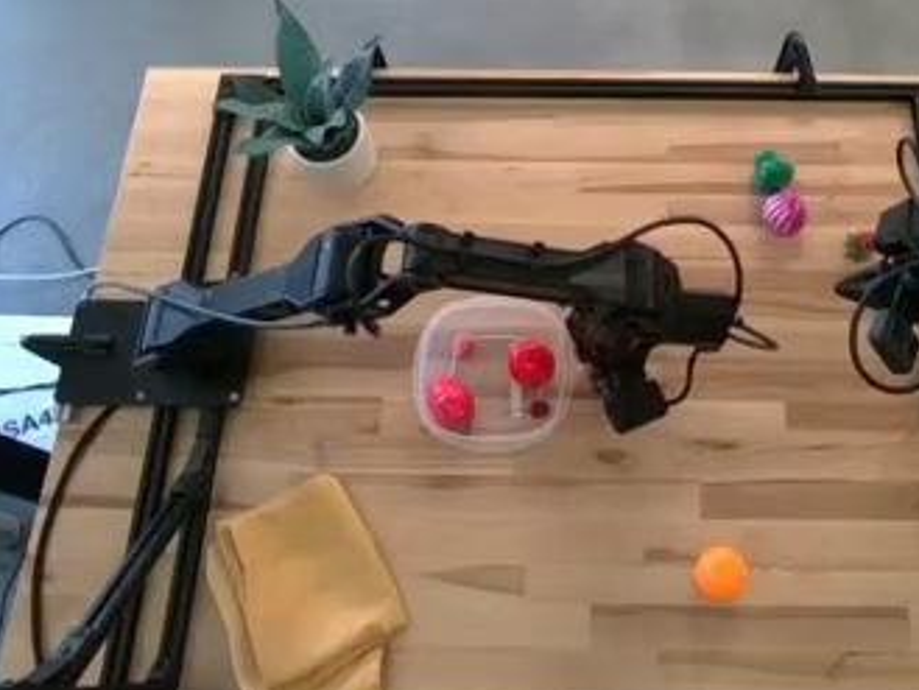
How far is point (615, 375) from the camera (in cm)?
95.1
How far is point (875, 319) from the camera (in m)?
0.785
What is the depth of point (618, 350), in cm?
88.9
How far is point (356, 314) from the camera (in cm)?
77.3
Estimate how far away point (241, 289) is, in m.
0.861
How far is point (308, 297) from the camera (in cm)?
78.2
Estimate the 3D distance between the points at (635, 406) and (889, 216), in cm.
31.8
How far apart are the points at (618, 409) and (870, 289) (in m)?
0.277
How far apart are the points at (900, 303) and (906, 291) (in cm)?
1.6
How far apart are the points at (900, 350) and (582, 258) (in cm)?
28.7
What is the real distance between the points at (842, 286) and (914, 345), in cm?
11.4
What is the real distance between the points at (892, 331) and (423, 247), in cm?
40.9
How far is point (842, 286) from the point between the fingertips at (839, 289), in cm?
1.3
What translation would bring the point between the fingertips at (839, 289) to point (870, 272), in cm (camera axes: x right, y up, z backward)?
2.0, 1.8, 3.3
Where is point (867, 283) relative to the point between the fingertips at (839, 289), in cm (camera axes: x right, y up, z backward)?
1.5, 0.8, 4.1
